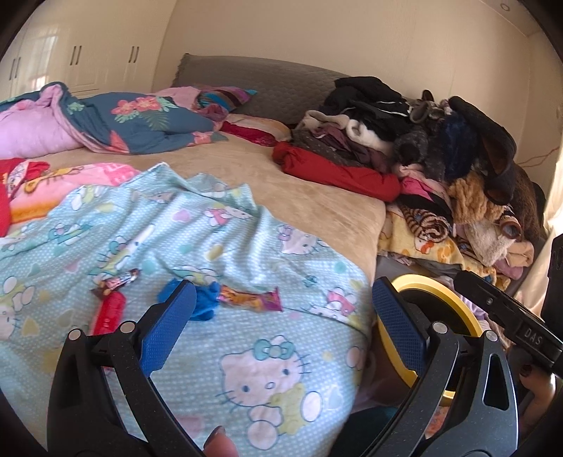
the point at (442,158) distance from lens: 66.1 centimetres
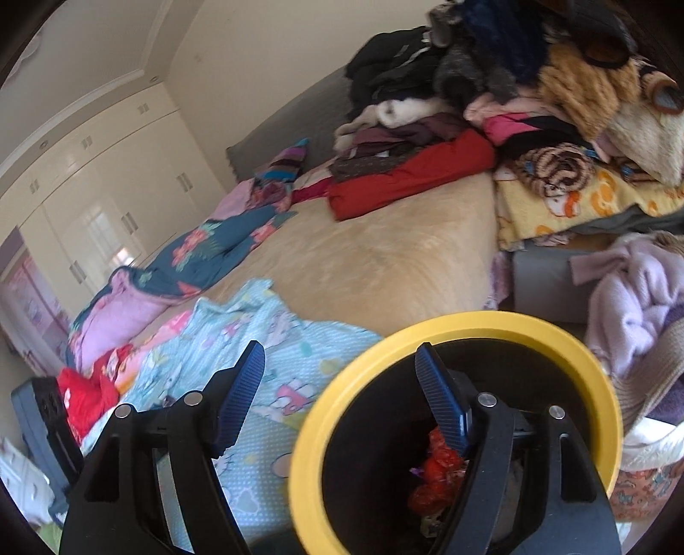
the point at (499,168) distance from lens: 59.8 centimetres
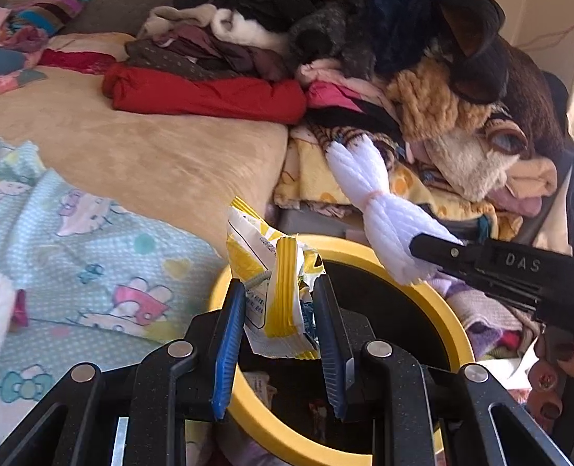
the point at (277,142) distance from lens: 77.8 centimetres
